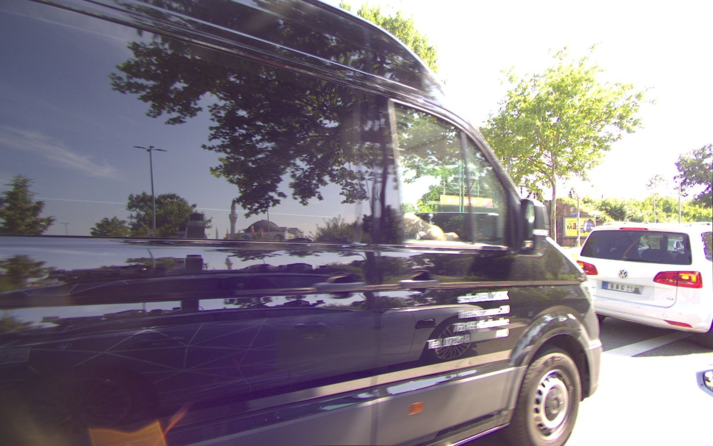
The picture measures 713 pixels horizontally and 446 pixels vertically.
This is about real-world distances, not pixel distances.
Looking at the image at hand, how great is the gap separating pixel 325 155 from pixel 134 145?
767mm

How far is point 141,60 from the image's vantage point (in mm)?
1264

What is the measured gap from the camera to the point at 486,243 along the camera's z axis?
7.15 feet

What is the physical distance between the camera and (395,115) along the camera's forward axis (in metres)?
2.12

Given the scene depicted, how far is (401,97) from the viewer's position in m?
1.89

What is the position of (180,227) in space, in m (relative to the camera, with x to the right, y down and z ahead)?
(-0.64, 0.01, 1.31)

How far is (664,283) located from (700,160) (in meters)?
84.4

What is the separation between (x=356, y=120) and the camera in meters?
1.76

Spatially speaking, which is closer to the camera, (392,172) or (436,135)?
(392,172)

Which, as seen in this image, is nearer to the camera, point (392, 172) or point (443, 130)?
point (392, 172)

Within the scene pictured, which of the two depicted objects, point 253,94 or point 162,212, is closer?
point 162,212

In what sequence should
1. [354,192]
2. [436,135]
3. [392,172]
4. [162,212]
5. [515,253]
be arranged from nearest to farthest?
[162,212] < [354,192] < [392,172] < [515,253] < [436,135]

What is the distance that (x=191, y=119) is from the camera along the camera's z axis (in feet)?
4.21

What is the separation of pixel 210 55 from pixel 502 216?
5.92 feet

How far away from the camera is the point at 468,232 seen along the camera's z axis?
220 cm

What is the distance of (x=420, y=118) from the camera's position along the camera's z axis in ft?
6.84

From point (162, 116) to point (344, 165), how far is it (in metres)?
0.74

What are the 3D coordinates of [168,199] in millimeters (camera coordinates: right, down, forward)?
(-671, -89, 1285)

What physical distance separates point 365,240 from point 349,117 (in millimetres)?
558

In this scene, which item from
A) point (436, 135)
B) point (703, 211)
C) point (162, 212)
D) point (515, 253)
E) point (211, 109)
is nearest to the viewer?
point (162, 212)

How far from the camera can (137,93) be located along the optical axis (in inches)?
48.8

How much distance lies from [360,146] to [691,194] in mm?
92188

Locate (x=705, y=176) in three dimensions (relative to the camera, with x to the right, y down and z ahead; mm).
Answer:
(58939, -8106, 62343)
